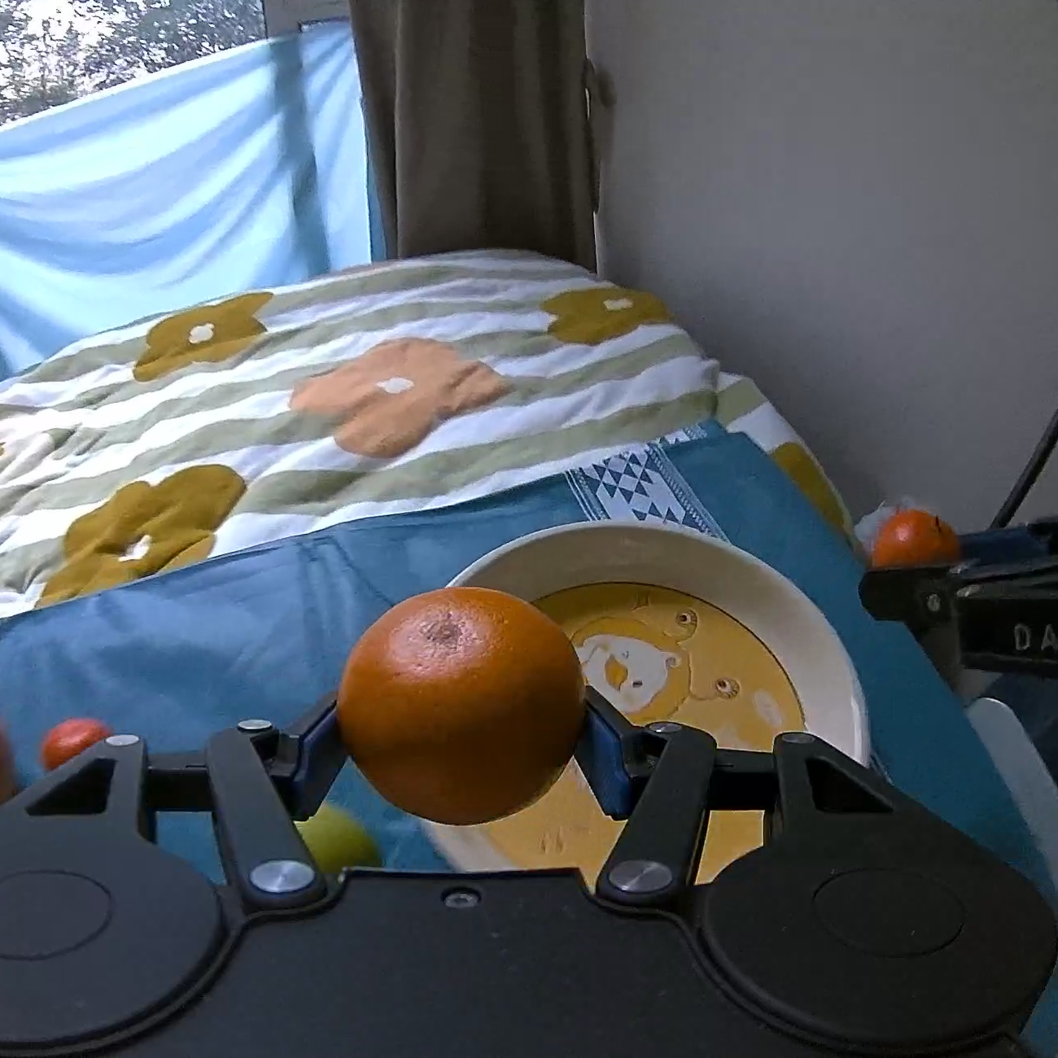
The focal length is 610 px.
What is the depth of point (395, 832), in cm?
22.6
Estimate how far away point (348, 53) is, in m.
1.03
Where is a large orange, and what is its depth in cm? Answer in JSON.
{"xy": [461, 699], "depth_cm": 11.3}
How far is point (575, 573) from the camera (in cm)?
29.9
